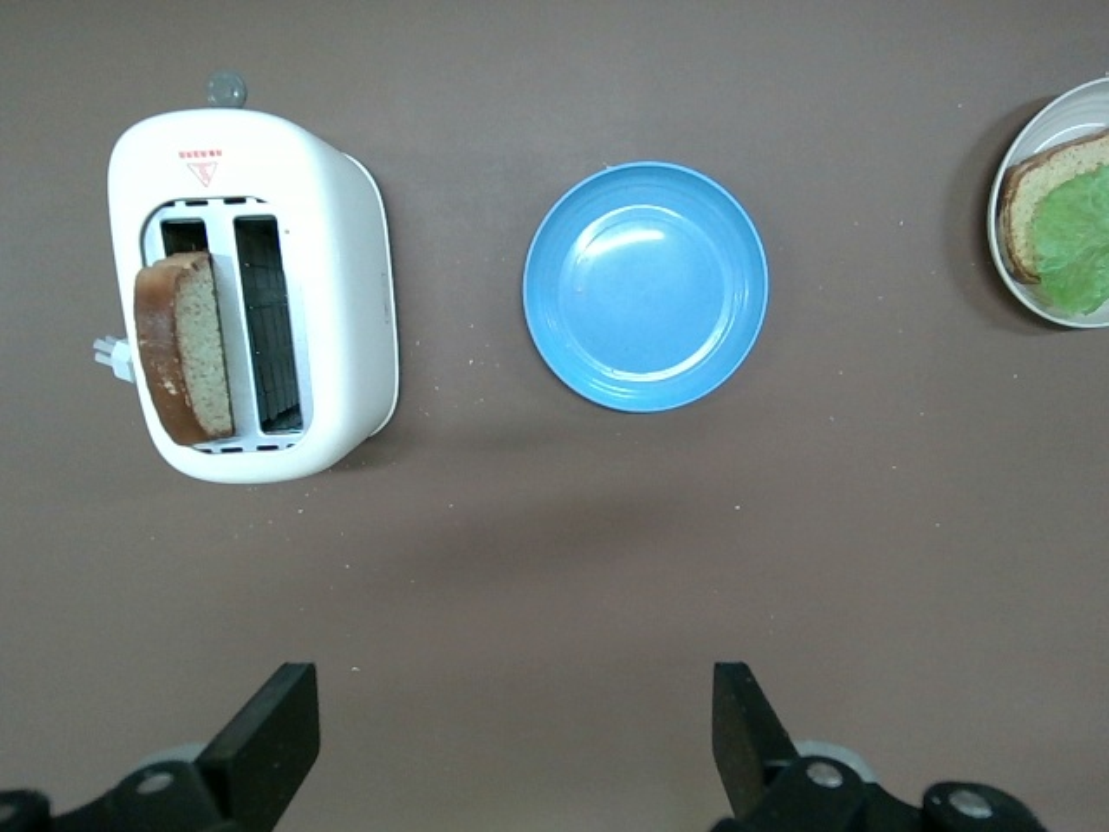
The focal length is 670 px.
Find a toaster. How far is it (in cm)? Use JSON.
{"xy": [239, 186], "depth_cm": 38.1}
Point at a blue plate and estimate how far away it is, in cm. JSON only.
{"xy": [645, 273], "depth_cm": 55.5}
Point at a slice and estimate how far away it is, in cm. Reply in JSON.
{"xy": [182, 359], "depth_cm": 34.9}
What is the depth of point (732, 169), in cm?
55.0
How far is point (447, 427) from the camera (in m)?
0.579
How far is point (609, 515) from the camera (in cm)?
60.2
